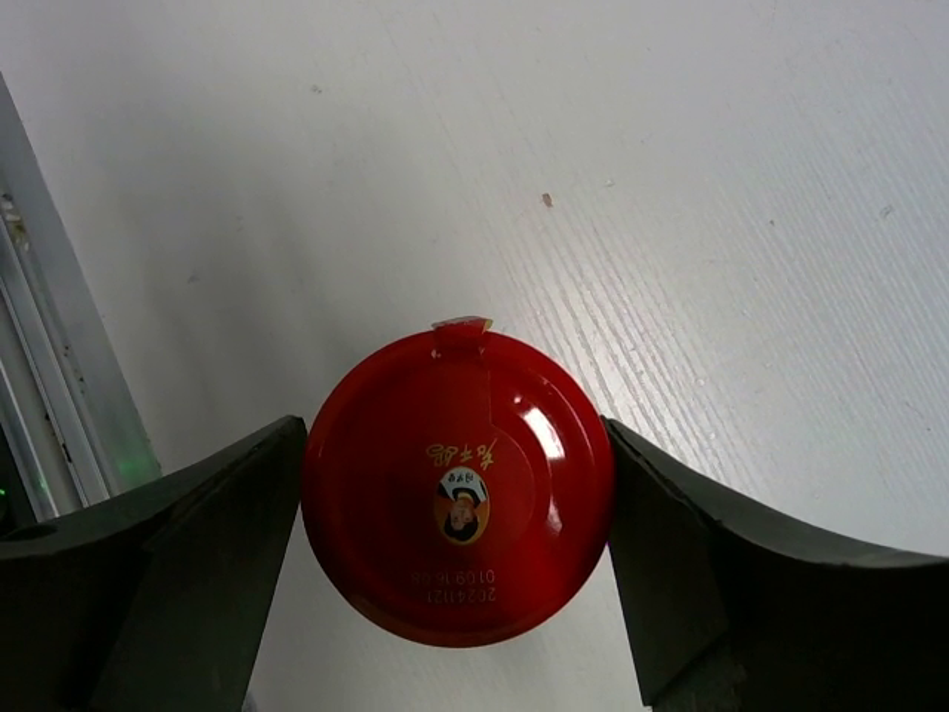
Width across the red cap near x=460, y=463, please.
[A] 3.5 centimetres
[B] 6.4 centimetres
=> [B]
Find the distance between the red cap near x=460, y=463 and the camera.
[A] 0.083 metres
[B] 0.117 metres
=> [B]
